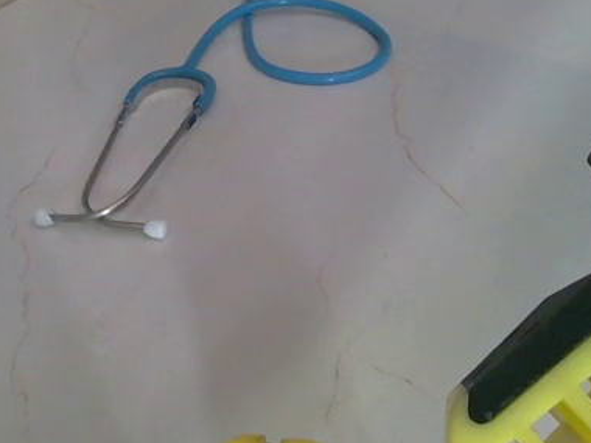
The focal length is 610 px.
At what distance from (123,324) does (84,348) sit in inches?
0.93

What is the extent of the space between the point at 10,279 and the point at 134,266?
0.240 feet

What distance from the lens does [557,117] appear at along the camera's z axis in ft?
1.434

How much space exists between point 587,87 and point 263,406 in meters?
0.341

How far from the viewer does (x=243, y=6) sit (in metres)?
0.538

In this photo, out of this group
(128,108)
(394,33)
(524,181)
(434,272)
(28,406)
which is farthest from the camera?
(394,33)

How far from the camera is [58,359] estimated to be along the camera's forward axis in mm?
308

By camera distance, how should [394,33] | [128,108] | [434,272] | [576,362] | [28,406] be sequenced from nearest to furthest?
[576,362] → [28,406] → [434,272] → [128,108] → [394,33]

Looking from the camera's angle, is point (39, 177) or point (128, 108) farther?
point (128, 108)

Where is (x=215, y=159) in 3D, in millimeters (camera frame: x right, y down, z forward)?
(-55, -42, 416)

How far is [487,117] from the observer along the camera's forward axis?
44.0cm

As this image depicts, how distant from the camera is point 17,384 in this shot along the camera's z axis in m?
0.298

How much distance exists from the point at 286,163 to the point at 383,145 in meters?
0.068

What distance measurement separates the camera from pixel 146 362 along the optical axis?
306mm

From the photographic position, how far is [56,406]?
289mm

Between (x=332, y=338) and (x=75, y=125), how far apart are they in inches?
10.31

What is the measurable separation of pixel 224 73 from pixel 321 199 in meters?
0.165

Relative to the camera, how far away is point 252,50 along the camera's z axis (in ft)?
1.655

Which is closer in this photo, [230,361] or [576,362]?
[576,362]

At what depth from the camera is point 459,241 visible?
14.08 inches

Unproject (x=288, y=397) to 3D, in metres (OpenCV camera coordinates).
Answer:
(-0.004, 0.084, 0.291)

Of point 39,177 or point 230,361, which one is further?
point 39,177

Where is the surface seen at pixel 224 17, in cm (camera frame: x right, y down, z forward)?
(-6.1, -17.5, 52.9)
